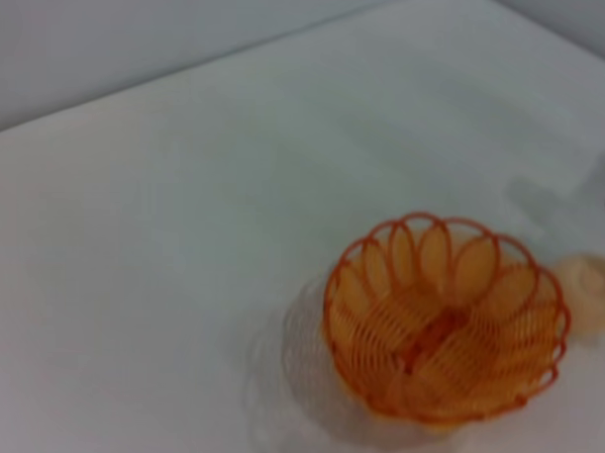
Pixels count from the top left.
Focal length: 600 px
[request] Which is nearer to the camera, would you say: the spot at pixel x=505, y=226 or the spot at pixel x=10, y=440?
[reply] the spot at pixel x=10, y=440
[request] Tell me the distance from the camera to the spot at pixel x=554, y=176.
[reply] approx. 21 inches
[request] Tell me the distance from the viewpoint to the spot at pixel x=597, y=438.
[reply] approx. 14 inches
